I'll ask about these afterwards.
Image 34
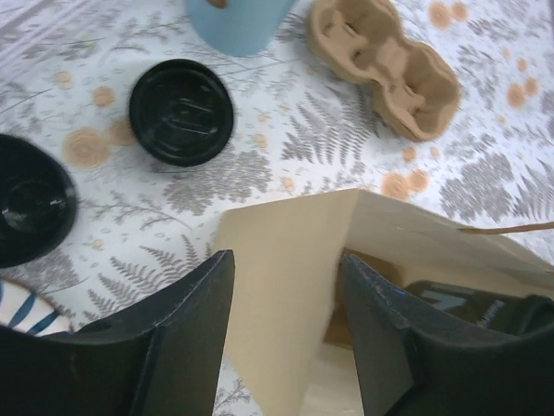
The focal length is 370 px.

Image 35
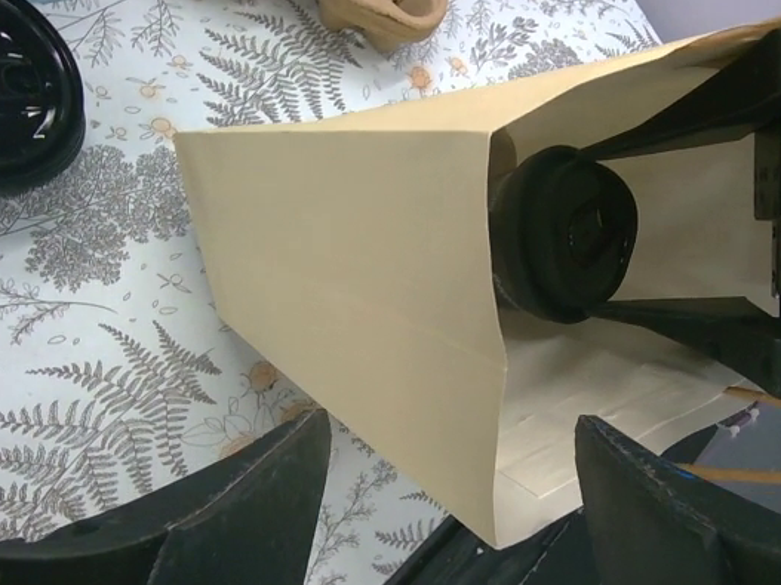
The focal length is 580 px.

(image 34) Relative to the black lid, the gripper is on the right.
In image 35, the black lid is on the left.
